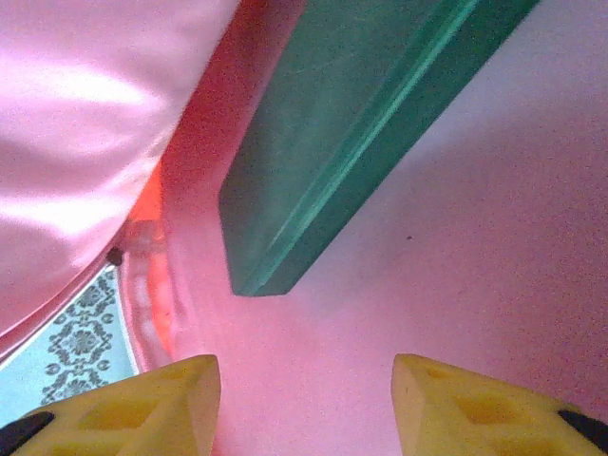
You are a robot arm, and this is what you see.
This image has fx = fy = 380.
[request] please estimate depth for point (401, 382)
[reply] 87 millimetres
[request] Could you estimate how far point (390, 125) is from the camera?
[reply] 115 millimetres
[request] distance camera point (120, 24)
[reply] 106 millimetres
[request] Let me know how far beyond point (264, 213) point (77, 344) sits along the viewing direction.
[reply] 312 millimetres
